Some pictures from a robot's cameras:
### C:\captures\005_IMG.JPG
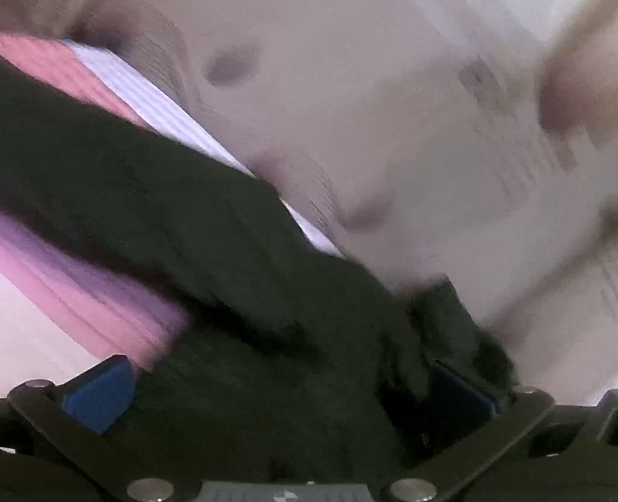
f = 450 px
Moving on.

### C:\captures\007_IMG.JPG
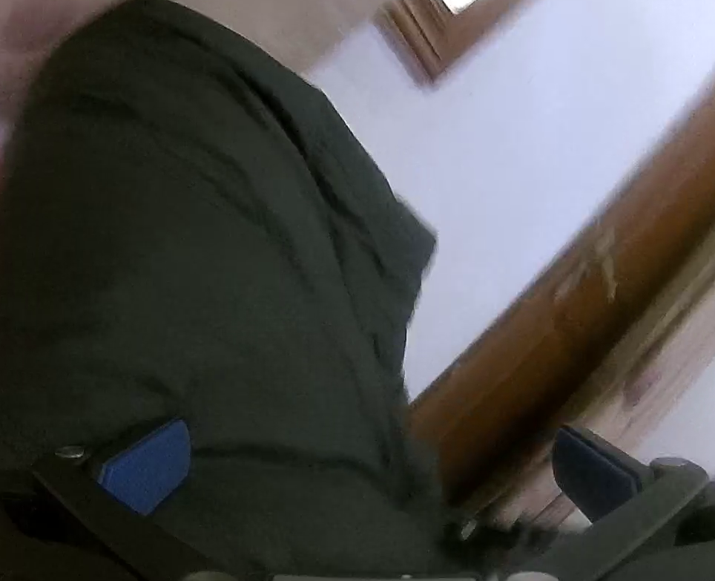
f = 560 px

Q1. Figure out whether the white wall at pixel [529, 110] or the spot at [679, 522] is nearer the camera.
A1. Should be the spot at [679, 522].

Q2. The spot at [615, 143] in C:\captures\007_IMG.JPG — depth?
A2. It's roughly 85.2 cm from the lens.

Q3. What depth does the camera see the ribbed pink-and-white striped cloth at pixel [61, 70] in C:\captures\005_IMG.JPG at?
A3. Roughly 36.1 cm.

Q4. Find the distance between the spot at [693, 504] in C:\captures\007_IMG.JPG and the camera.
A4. It's 7.4 cm away.

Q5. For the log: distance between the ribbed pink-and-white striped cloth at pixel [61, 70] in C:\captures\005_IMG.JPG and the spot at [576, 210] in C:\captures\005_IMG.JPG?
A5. They're about 63.5 cm apart.

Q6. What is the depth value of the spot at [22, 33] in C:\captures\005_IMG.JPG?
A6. 45.4 cm.

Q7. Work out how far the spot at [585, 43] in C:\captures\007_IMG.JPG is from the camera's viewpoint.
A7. The depth is 69.3 cm.

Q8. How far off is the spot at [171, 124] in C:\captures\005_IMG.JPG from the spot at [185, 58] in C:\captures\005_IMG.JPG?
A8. My estimate is 12.2 cm.

